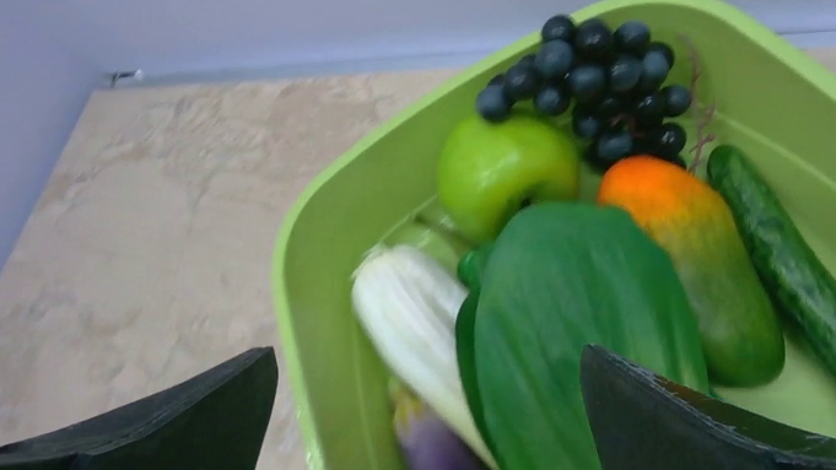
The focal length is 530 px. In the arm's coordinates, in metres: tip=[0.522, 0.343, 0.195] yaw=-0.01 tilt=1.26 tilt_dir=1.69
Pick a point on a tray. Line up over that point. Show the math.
Tray: pixel (313, 246)
Where the gripper would land: (497, 405)
Error right in the image ~ -0.109 m
Error up in the image ~ 0.102 m
Image right, in the arm's axes = (cos(yaw), sin(yaw)) = (cos(-0.01), sin(-0.01)) = (1.000, -0.010)
Image up, in the arm's axes = (-sin(yaw), cos(yaw)) = (0.010, 1.000)
Move = error right * image right + error up * image up = -0.109 * (1.000, -0.010) + 0.102 * (0.010, 1.000) = (-0.108, 0.103) m
New position = tip + move = (0.522, 0.343) + (-0.108, 0.103) = (0.414, 0.446) m
Length of the move = sqrt((-0.108)**2 + 0.103**2) = 0.149 m
Lined up before moving (within 0.02 m)? 0.149 >= 0.02, so no
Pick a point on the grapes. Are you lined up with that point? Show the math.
Grapes: pixel (589, 61)
Where the gripper would land: (497, 405)
Error right in the image ~ 0.059 m
Error up in the image ~ 0.156 m
Image right, in the arm's axes = (cos(yaw), sin(yaw)) = (cos(-0.01), sin(-0.01)) = (1.000, -0.010)
Image up, in the arm's axes = (-sin(yaw), cos(yaw)) = (0.010, 1.000)
Move = error right * image right + error up * image up = 0.059 * (1.000, -0.010) + 0.156 * (0.010, 1.000) = (0.061, 0.155) m
New position = tip + move = (0.522, 0.343) + (0.061, 0.155) = (0.583, 0.498) m
Length of the move = sqrt(0.061**2 + 0.155**2) = 0.167 m
Lined up (within 0.02 m)? 0.167 >= 0.02, so no
